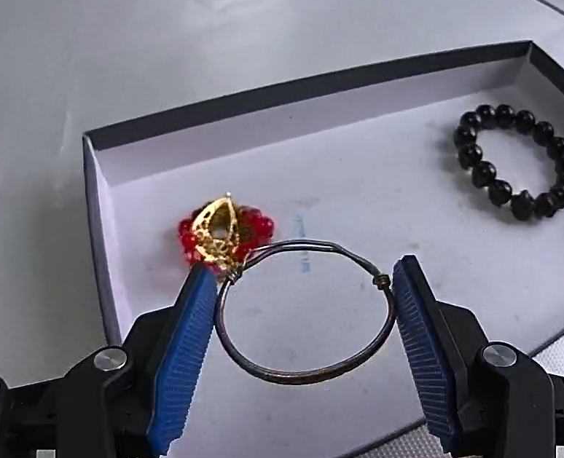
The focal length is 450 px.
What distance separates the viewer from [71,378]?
0.073 m

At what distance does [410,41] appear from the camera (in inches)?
12.52

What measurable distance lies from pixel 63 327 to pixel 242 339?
84 millimetres

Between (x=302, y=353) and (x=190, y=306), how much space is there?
93 millimetres

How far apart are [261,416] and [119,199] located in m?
0.130

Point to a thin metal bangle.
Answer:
[307,376]

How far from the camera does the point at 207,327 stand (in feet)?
0.371

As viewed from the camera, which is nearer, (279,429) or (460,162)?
(279,429)

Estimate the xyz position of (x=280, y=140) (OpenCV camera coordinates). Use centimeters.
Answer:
(-0.1, -5.0, 24.8)

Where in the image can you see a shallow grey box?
(307, 89)

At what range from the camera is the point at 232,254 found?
0.664 ft

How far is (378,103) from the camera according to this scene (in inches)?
10.01

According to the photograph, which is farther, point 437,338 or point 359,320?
point 359,320

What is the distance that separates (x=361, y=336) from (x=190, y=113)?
0.133 metres

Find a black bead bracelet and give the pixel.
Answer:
(515, 162)

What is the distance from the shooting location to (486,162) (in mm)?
227

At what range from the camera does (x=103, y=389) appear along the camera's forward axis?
7.2 centimetres

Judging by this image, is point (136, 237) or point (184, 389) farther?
point (136, 237)

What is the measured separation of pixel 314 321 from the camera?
0.193 m

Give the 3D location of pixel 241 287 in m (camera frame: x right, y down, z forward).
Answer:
(-0.018, 0.027, 0.201)
